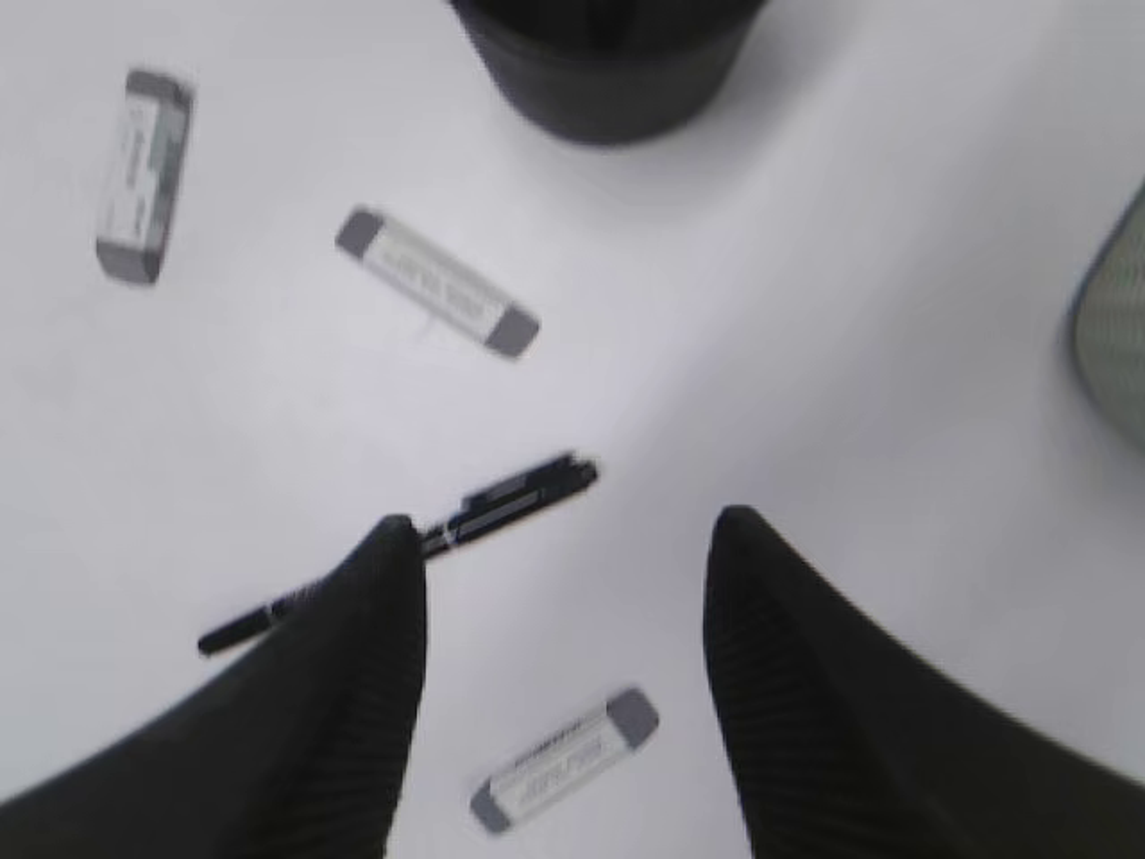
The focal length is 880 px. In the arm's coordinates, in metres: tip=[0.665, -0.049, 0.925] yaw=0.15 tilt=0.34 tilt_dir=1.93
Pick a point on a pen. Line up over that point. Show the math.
Pen: pixel (562, 478)
Where the gripper would land: (593, 434)
Error right in the image: about -0.009 m
Error up in the image: about -0.013 m
Image right, in the arm's axes = (cos(yaw), sin(yaw)) = (cos(0.15), sin(0.15)) = (0.989, 0.149)
Image up, in the arm's axes = (-sin(yaw), cos(yaw)) = (-0.149, 0.989)
Move = error right * image right + error up * image up = -0.009 * (0.989, 0.149) + (-0.013) * (-0.149, 0.989) = (-0.007, -0.014) m
Target = tip + move = (0.665, -0.049) + (-0.007, -0.014) = (0.658, -0.063) m
Length of the move = sqrt((-0.007)^2 + (-0.014)^2) = 0.016 m
Already lined up (within 0.02 m)? 0.016 < 0.02, so yes
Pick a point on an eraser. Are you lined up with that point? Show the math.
Eraser: pixel (136, 206)
Where the gripper would land: (593, 434)
Error right in the image: about -0.132 m
Error up in the image: about 0.069 m
Image right, in the arm's axes = (cos(yaw), sin(yaw)) = (cos(0.15), sin(0.15)) = (0.989, 0.149)
Image up, in the arm's axes = (-sin(yaw), cos(yaw)) = (-0.149, 0.989)
Move = error right * image right + error up * image up = -0.132 * (0.989, 0.149) + 0.069 * (-0.149, 0.989) = (-0.141, 0.049) m
Target = tip + move = (0.665, -0.049) + (-0.141, 0.049) = (0.524, 0.000) m
Length of the move = sqrt((-0.141)^2 + 0.049^2) = 0.149 m
Lined up (within 0.02 m)? 0.149 >= 0.02, so no
